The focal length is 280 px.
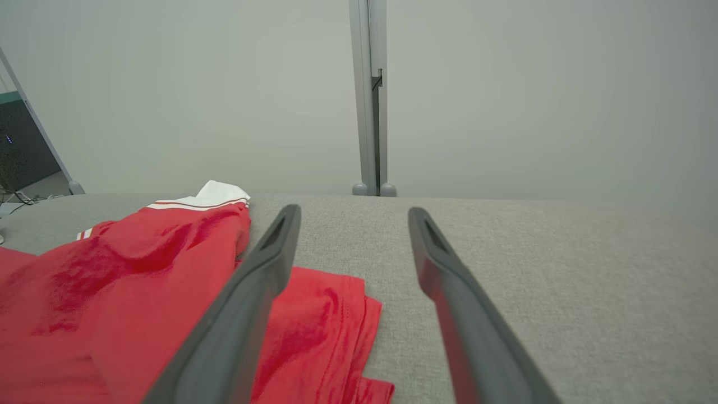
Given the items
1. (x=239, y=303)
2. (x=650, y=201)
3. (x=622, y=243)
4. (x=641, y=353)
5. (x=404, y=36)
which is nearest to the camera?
(x=239, y=303)

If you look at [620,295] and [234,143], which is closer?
[620,295]

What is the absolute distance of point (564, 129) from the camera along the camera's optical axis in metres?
0.539

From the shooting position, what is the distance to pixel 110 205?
426 millimetres

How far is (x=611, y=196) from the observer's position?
0.581m

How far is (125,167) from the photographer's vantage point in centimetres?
79.8

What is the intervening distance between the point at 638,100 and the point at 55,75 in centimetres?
134.9

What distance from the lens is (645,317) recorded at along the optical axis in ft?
0.626

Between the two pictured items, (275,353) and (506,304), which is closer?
(275,353)

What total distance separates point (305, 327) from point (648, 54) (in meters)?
0.698

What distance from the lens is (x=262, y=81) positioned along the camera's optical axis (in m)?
0.604

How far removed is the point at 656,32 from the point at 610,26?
81mm

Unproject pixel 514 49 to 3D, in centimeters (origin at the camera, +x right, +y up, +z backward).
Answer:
(28.6, 27.3, -49.0)

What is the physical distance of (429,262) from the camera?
0.084 metres

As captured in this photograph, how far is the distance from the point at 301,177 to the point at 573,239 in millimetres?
574

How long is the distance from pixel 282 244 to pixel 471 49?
56.0 centimetres

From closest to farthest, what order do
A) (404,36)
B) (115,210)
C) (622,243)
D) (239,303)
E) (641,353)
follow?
(239,303) < (641,353) < (622,243) < (115,210) < (404,36)

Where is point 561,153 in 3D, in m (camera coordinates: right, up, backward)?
(0.426, 0.095, -0.562)

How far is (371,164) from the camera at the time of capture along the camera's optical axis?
2.174 ft

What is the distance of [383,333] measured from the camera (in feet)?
0.653

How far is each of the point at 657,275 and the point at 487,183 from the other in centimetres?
41.5

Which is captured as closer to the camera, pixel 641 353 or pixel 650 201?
pixel 641 353

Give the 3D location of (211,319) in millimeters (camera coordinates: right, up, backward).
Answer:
(-35, -29, -64)
